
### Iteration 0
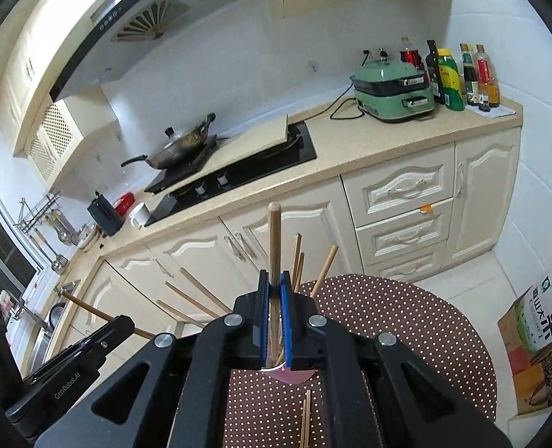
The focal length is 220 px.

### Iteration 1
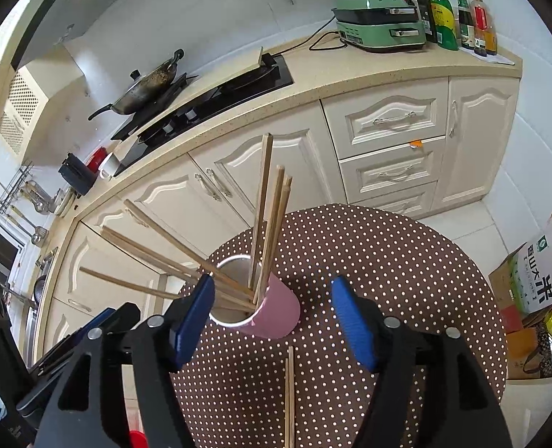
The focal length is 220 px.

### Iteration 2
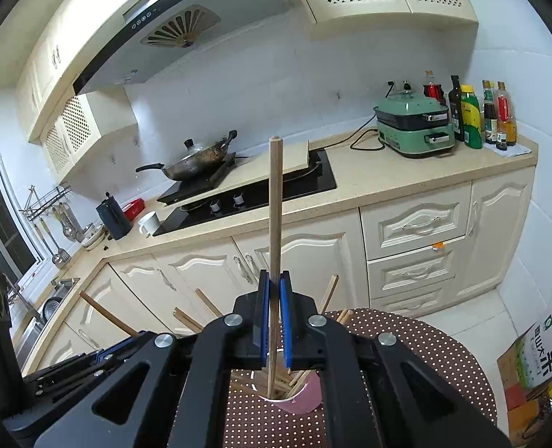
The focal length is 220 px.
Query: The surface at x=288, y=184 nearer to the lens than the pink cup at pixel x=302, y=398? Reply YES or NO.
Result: NO
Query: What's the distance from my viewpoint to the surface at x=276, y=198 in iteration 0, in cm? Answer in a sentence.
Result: The estimated depth of the surface at x=276, y=198 in iteration 0 from the camera is 64.9 cm.
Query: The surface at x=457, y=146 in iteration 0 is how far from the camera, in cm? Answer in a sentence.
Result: The surface at x=457, y=146 in iteration 0 is at a depth of 48.5 cm.
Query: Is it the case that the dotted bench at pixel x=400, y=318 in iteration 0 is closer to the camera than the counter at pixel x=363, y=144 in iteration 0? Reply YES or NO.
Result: YES
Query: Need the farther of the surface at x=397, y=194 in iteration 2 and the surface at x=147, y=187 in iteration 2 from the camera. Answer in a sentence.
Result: Of the surface at x=397, y=194 in iteration 2 and the surface at x=147, y=187 in iteration 2, the one with the larger depth is the surface at x=147, y=187 in iteration 2.
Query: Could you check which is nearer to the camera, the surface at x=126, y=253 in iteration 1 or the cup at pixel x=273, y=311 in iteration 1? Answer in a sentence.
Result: Weighing the surface at x=126, y=253 in iteration 1 against the cup at pixel x=273, y=311 in iteration 1 for camera distance, the nearer is the cup at pixel x=273, y=311 in iteration 1.
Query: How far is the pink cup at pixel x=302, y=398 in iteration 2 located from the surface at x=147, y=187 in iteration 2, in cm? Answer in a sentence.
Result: The straight-line distance between the pink cup at pixel x=302, y=398 in iteration 2 and the surface at x=147, y=187 in iteration 2 is 148.3 cm.
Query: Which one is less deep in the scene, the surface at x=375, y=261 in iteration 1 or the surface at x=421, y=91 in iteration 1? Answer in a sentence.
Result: Comparing the surface at x=375, y=261 in iteration 1 and the surface at x=421, y=91 in iteration 1, the smaller distance from the camera belongs to the surface at x=375, y=261 in iteration 1.
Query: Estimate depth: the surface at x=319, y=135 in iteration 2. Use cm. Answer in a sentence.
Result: The range from the camera to the surface at x=319, y=135 in iteration 2 is 101.2 cm.
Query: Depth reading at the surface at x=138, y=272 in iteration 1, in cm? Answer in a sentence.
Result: The range from the camera to the surface at x=138, y=272 in iteration 1 is 113.1 cm.
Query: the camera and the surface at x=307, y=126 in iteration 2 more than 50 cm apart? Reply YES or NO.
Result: YES
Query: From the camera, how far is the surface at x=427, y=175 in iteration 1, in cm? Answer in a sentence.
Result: The range from the camera to the surface at x=427, y=175 in iteration 1 is 68.2 cm.
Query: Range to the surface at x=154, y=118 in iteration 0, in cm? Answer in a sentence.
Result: Looking through the camera, the surface at x=154, y=118 in iteration 0 is about 100.0 cm away.
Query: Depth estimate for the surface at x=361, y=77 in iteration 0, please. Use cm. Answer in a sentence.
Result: Looking through the camera, the surface at x=361, y=77 in iteration 0 is about 63.4 cm away.
